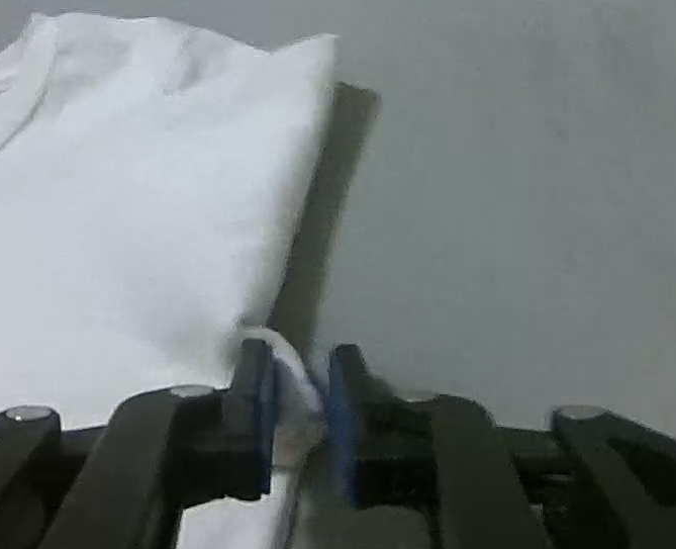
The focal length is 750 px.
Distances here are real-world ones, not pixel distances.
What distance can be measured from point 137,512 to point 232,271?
0.094 m

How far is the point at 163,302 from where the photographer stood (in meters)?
0.162

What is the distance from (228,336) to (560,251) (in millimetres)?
77

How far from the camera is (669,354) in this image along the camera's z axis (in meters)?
0.148

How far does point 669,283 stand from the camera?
0.156 m

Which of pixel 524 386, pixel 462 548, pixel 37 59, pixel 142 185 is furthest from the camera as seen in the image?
pixel 37 59

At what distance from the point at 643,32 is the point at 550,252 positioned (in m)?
0.082

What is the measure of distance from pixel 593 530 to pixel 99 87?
192 millimetres

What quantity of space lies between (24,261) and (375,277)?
0.294 ft

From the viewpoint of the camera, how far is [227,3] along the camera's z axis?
0.846 feet

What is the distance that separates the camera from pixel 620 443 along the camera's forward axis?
84 mm

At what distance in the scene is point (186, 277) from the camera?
16.3 centimetres

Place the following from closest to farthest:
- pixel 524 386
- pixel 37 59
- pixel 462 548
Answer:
pixel 462 548, pixel 524 386, pixel 37 59

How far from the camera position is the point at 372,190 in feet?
0.627

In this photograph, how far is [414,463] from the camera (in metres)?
0.092

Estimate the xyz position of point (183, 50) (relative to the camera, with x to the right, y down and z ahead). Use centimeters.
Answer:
(-4.5, -6.5, 20.9)

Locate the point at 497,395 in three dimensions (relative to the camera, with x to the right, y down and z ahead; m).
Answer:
(0.033, 0.026, 0.153)

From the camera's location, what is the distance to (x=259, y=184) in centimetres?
17.3

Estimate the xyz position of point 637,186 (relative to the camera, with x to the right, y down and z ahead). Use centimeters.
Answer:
(7.3, -2.0, 17.2)

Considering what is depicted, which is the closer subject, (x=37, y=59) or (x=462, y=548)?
(x=462, y=548)

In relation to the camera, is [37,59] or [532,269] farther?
[37,59]

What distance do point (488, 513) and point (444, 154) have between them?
13.4 centimetres

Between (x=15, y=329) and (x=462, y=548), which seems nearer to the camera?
(x=462, y=548)
